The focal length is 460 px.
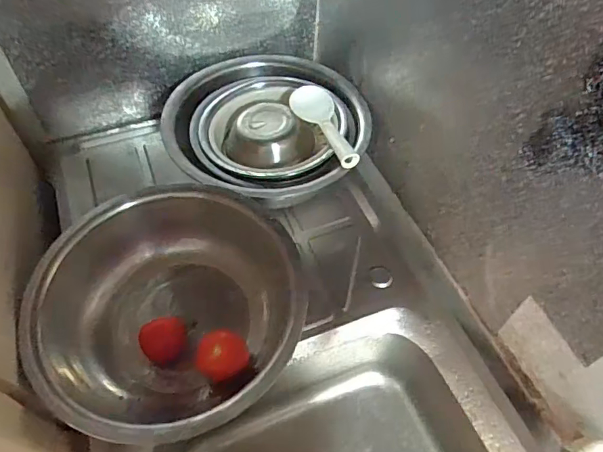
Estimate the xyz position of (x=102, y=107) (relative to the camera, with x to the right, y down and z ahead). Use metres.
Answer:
(-0.361, -0.214, 0.830)

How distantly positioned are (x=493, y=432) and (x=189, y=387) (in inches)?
15.80

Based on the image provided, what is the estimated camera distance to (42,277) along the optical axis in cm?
56.6

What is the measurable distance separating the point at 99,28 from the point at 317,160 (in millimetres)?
408

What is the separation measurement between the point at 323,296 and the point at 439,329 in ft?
0.569

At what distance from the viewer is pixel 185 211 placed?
646 millimetres

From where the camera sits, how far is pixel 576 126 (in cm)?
38.1

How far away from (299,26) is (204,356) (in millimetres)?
637

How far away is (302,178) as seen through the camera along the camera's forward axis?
2.356 ft

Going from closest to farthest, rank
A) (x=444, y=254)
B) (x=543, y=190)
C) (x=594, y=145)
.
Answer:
(x=594, y=145) → (x=543, y=190) → (x=444, y=254)

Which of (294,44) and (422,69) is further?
(294,44)

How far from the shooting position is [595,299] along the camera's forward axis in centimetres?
45.0

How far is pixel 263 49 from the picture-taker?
0.877m

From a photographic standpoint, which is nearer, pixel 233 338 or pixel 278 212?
pixel 233 338

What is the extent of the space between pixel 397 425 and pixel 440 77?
52.8cm

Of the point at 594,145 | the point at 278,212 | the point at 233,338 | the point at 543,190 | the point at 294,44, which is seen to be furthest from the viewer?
the point at 294,44

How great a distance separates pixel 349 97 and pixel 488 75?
0.330 meters

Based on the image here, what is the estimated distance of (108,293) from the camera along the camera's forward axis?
626mm

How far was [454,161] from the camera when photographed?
605mm

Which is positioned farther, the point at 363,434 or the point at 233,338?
the point at 363,434

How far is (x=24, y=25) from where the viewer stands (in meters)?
0.690

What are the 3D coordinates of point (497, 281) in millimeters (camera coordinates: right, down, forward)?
(254, 73, 595)

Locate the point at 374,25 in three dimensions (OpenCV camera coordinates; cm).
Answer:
(10.9, -30.1, 68.5)
